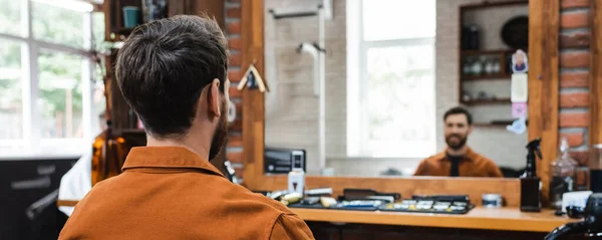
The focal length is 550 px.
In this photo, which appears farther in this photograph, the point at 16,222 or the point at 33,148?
the point at 33,148

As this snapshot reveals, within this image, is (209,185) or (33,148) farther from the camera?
(33,148)

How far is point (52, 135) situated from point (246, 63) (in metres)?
4.21

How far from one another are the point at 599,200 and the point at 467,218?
619 millimetres

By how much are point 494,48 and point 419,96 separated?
528mm

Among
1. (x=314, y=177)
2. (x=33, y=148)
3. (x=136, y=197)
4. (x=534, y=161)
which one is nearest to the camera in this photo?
(x=136, y=197)

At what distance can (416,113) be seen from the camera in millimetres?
3107

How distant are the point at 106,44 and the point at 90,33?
2.88 m

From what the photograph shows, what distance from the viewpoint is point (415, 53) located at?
315 cm

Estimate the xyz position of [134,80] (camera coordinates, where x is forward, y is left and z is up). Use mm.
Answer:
(1006, 305, 72)

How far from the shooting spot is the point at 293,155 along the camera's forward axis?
278cm

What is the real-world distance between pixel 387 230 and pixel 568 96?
3.10ft

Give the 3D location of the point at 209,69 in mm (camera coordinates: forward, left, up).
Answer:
(1006, 169, 92)

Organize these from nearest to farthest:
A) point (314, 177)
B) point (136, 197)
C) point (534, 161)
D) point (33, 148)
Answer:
point (136, 197), point (534, 161), point (314, 177), point (33, 148)

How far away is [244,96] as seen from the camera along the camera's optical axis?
282 centimetres

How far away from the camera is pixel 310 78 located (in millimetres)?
3070

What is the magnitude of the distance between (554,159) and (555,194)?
6.4 inches

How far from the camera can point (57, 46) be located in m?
6.13

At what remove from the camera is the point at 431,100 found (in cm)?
305

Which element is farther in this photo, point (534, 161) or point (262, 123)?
point (262, 123)

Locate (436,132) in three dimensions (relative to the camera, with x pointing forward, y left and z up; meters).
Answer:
(2.83, -0.70, -0.06)

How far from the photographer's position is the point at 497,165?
96.1 inches

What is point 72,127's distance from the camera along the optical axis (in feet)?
21.4
